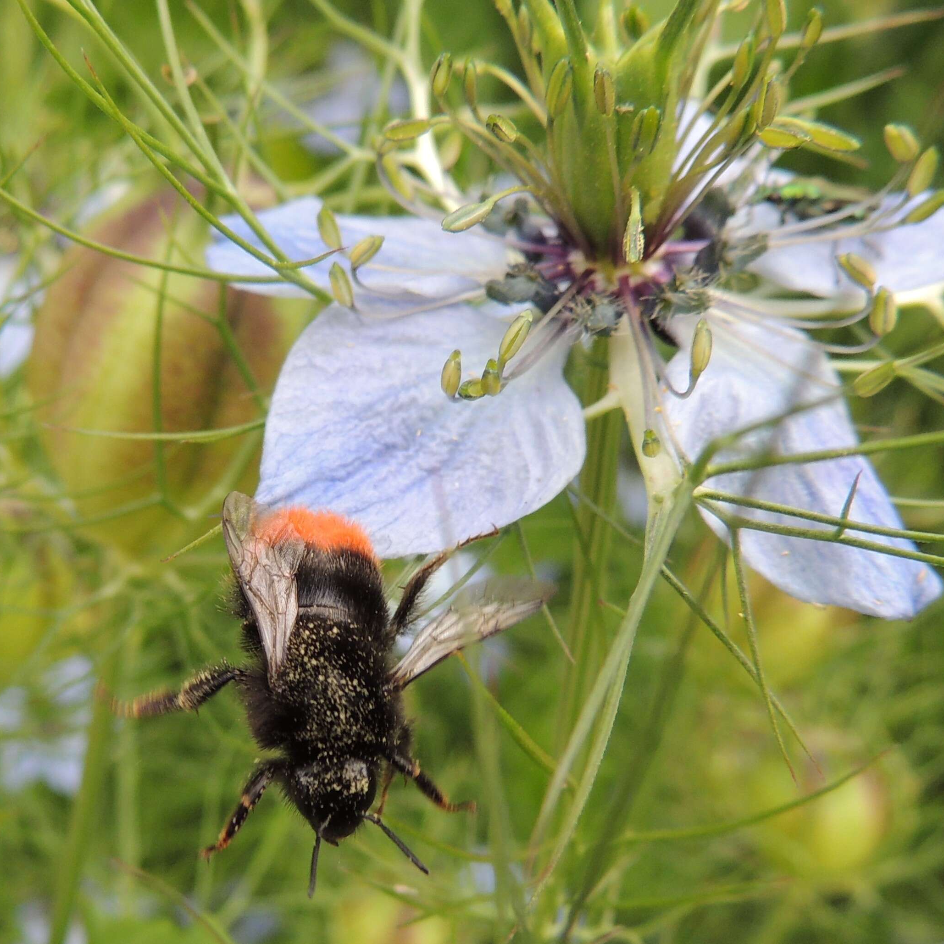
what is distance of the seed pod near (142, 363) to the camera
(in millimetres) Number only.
109
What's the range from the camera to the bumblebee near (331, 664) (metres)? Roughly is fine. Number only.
0.10
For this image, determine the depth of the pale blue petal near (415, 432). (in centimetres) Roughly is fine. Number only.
9
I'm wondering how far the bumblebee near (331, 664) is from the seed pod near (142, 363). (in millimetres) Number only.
23
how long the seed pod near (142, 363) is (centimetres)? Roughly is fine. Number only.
2
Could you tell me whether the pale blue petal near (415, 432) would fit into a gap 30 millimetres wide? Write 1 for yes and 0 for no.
1
